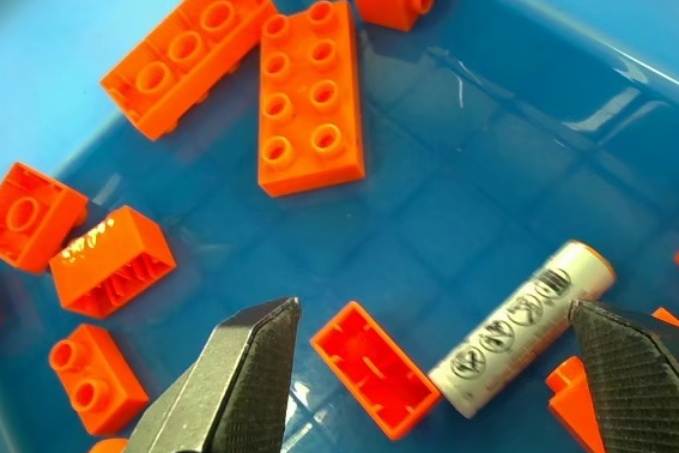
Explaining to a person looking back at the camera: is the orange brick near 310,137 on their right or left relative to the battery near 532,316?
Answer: right
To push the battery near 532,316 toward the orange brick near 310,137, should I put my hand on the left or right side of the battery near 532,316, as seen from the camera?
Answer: right
